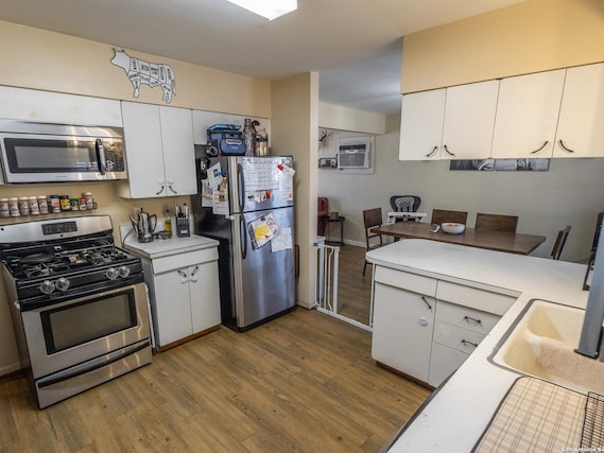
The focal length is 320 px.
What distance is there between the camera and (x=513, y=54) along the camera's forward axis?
1.75m

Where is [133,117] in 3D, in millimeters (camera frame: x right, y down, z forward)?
(-1295, -842, 2508)

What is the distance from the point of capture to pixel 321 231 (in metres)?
6.38

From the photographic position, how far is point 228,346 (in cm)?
271

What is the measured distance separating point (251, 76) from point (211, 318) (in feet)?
7.69

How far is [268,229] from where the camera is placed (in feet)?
9.62

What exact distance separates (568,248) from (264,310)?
3.72m

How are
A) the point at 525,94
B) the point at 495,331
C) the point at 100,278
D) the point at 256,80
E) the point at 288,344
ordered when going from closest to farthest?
the point at 495,331, the point at 525,94, the point at 100,278, the point at 288,344, the point at 256,80

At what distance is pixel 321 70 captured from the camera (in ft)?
9.60

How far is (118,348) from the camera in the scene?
230cm

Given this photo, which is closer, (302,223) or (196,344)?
(196,344)

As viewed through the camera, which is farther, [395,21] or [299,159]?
[299,159]

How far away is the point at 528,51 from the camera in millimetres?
1704

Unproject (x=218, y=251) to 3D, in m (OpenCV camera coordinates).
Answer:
(-0.75, 0.23, 2.91)

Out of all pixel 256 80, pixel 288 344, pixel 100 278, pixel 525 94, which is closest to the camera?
pixel 525 94

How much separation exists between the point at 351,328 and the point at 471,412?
85.9 inches

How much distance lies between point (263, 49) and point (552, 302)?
7.86 ft

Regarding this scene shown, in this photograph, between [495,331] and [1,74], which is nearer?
[495,331]

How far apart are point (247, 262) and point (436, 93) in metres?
1.96

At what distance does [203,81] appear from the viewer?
2.87 m

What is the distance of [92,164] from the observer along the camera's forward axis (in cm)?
231

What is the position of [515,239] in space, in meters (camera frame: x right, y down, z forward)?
(2.07, 0.12, 3.02)

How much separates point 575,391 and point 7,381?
3253 mm
